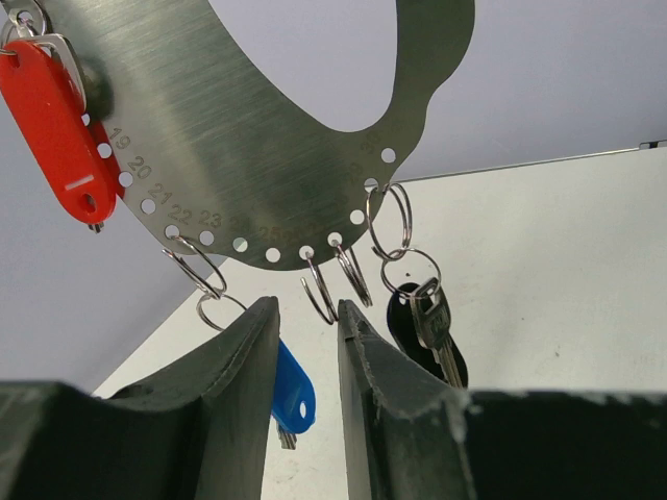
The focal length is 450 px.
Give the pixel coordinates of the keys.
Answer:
(427, 325)

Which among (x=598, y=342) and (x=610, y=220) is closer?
(x=598, y=342)

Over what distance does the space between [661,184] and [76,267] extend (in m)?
0.761

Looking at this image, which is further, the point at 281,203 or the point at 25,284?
the point at 25,284

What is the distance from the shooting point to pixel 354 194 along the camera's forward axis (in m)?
0.139

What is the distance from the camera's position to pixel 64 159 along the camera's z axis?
12.4 centimetres

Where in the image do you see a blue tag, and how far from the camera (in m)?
(294, 385), 0.153 m

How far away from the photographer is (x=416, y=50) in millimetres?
128

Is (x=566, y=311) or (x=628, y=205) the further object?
(x=628, y=205)

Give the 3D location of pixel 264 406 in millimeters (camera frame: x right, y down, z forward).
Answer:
(-17, 39, 112)

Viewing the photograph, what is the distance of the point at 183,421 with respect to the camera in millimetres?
51

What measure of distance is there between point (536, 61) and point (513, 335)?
1.379 ft

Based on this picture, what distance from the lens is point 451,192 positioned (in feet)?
2.213

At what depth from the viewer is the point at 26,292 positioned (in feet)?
1.982

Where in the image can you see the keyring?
(94, 156)

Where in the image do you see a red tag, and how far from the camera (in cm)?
(45,130), 12.1 cm

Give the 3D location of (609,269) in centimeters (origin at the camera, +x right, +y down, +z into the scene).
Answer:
(25.9, 1.8, 42.6)

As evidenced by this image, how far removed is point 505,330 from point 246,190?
1.145ft

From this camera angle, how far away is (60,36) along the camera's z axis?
0.382ft

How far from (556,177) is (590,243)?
15.5 centimetres

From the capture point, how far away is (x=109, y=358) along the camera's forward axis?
0.694 meters
